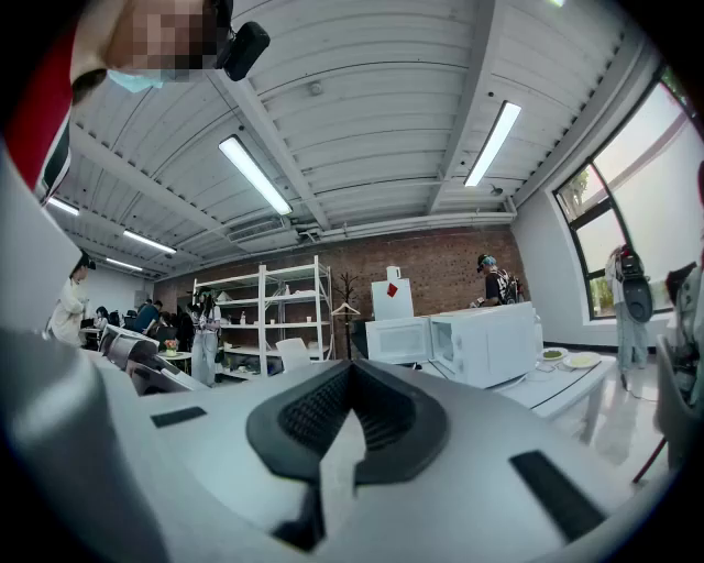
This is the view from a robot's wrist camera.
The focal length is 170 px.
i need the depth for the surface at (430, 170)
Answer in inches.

Depth: 71.7 inches.

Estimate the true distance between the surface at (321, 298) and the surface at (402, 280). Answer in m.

~1.220 meters

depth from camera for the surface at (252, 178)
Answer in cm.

About 135.0 centimeters from the camera.

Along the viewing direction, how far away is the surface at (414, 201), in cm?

Somewhere near 245.1 centimeters.

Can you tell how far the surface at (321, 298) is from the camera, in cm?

Roughly 249.7 centimeters.

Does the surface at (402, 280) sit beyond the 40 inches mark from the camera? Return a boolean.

True

